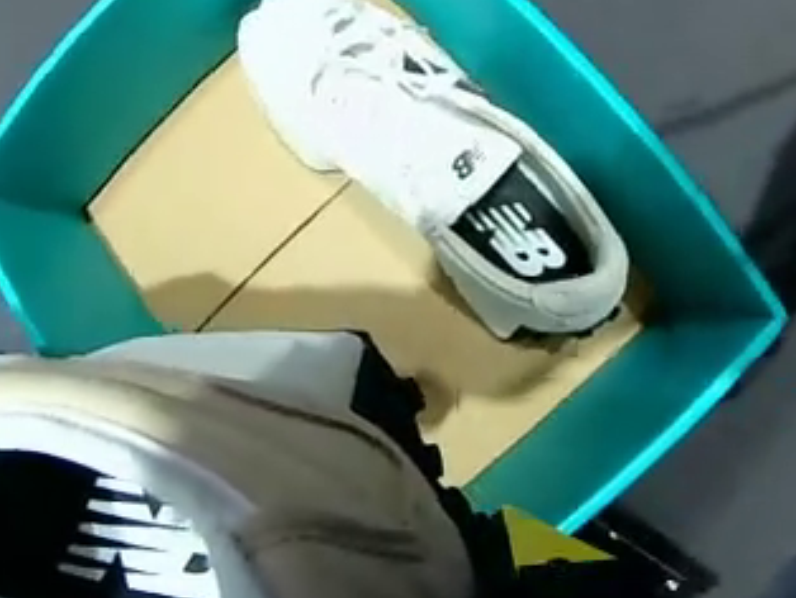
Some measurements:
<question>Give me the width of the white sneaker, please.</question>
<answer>74 millimeters</answer>
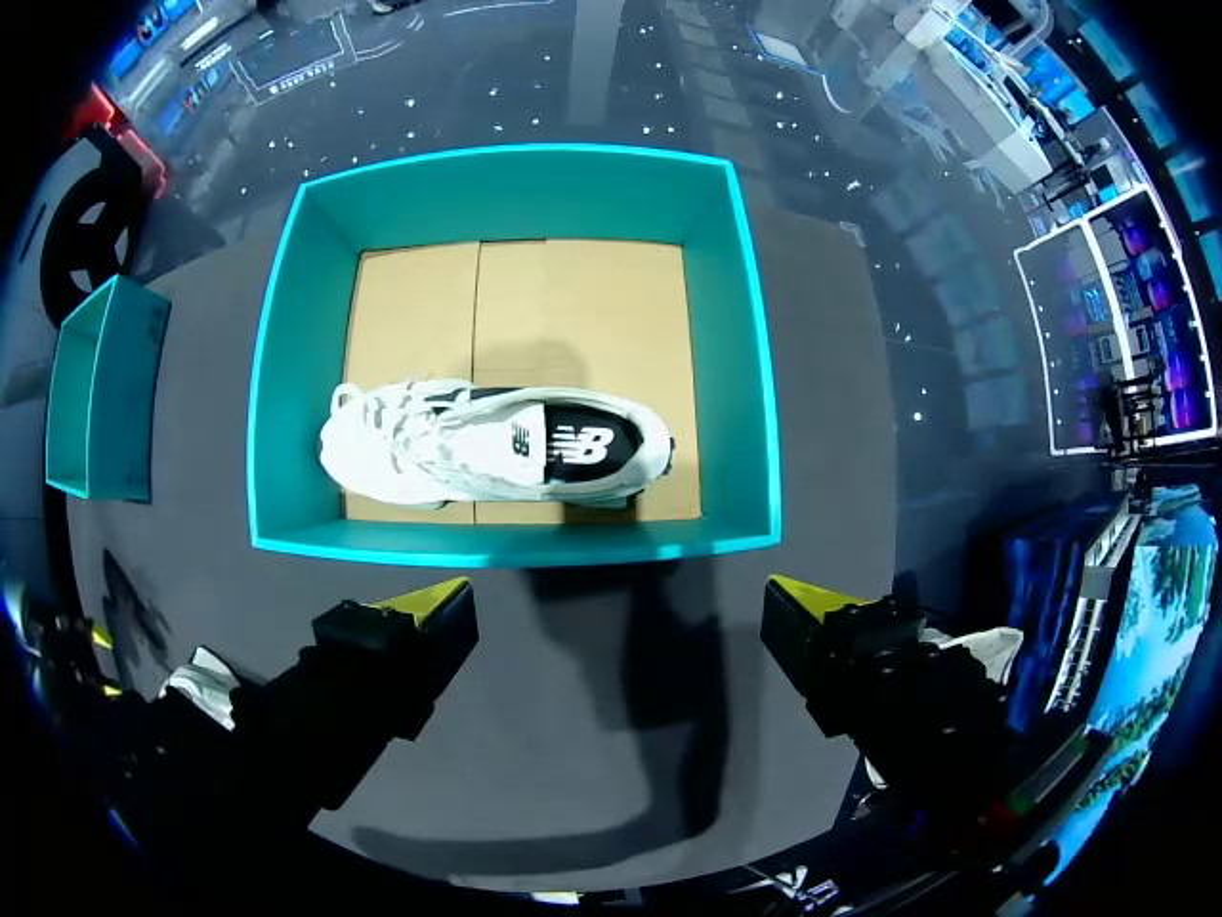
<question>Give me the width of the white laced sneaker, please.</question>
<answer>76 millimeters</answer>
